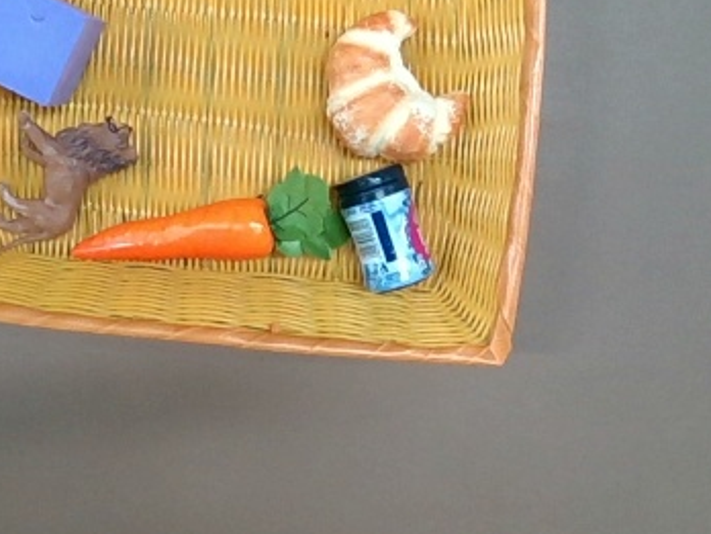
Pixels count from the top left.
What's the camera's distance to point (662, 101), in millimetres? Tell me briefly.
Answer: The depth is 567 millimeters.
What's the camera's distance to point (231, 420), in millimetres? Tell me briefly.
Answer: The depth is 575 millimeters.
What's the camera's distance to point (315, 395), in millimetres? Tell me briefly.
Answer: The depth is 577 millimeters.
